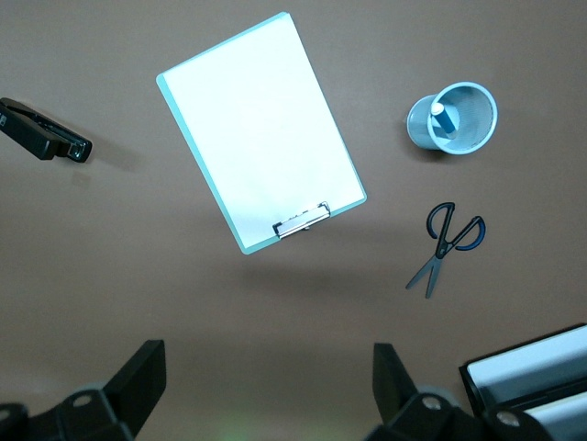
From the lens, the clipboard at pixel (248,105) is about fifty-four centimetres away.
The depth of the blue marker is fifty-two centimetres.
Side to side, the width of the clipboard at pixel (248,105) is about twenty-two centimetres.
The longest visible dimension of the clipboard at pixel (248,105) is thirty-one centimetres.
